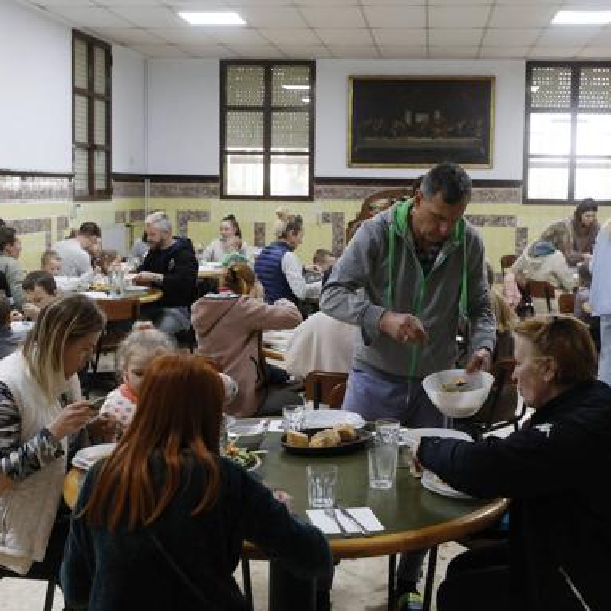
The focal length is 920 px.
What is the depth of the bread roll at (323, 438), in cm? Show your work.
Endpoints: (310, 439), (341, 437)
Actual size: about 9.7 cm
Apparent size = sqrt((341 - 310)^2 + (439 - 437)^2) = 31 px
Distance from the camera = focal length * actual size / apparent size = 920 * 9.7 / 31 = 287.9 cm
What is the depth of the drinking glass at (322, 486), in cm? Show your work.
Endpoints: (322, 464), (322, 508)
Actual size: about 11.8 cm
Apparent size = 508 - 464 = 44 px
Distance from the camera = focal length * actual size / apparent size = 920 * 11.8 / 44 = 246.7 cm
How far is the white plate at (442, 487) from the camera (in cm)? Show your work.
Endpoints: (423, 471), (469, 499)
Actual size: about 15.2 cm
Apparent size = sqrt((469 - 423)^2 + (499 - 471)^2) = 54 px
Distance from the camera = focal length * actual size / apparent size = 920 * 15.2 / 54 = 259.0 cm
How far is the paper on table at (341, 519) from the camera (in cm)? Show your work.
Endpoints: (310, 523), (380, 520)
Actual size: about 17.7 cm
Apparent size = sqrt((380 - 310)^2 + (523 - 520)^2) = 70 px
Distance from the camera = focal length * actual size / apparent size = 920 * 17.7 / 70 = 232.6 cm
